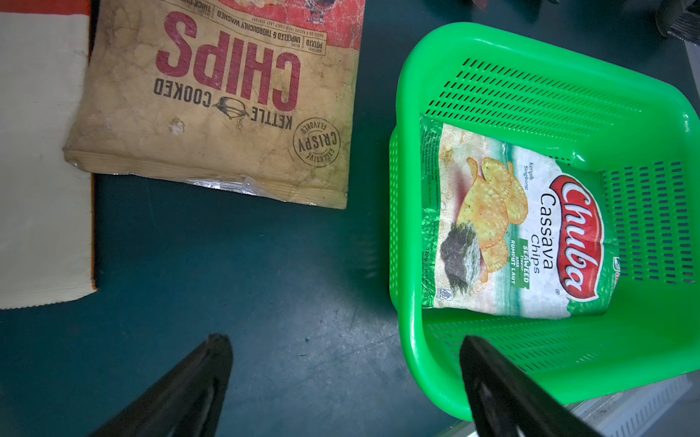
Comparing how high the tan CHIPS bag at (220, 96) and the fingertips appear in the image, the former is higher.
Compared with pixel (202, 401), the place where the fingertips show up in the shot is higher.
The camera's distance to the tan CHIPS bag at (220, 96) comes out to 203 mm.
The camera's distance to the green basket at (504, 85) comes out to 215 mm.
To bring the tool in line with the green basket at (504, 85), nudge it right.
